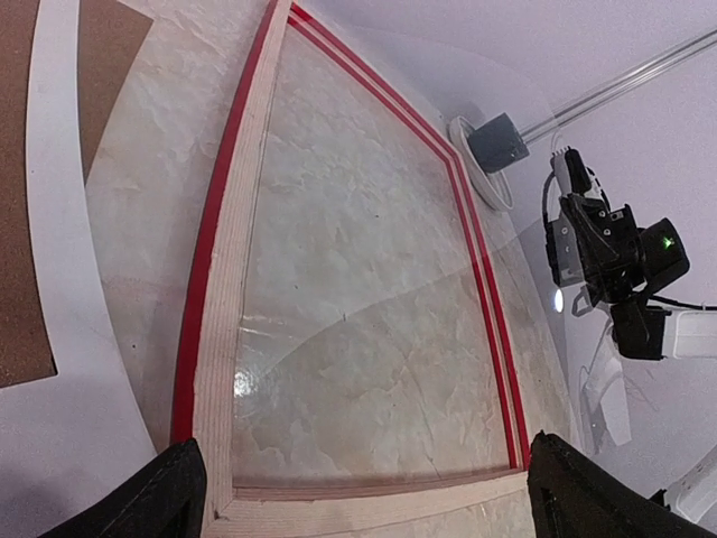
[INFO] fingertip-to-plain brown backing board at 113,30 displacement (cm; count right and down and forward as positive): (-14.1, -13.6, 14.7)
